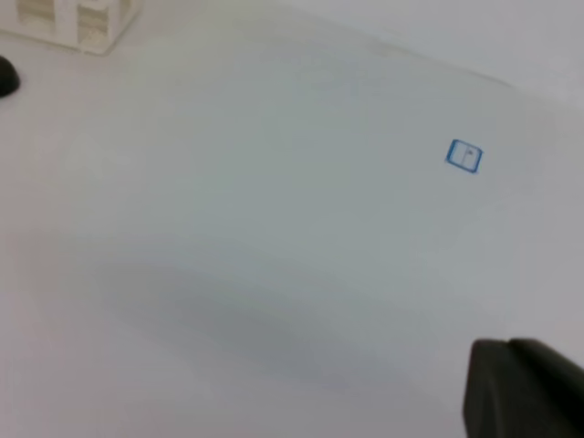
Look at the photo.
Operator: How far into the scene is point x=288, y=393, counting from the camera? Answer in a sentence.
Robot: The camera sees point x=288, y=393 at a depth of 10.2 inches.
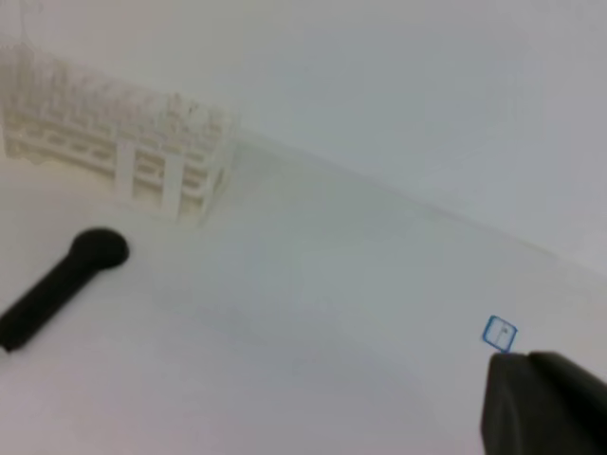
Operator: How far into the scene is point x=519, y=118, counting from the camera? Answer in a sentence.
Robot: The camera sees point x=519, y=118 at a depth of 21.9 inches.
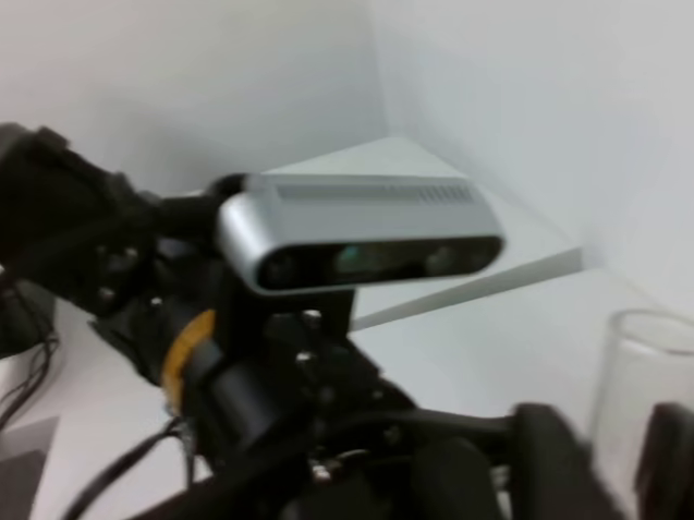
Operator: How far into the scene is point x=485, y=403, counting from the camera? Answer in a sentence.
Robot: The camera sees point x=485, y=403 at a depth of 22.4 inches.
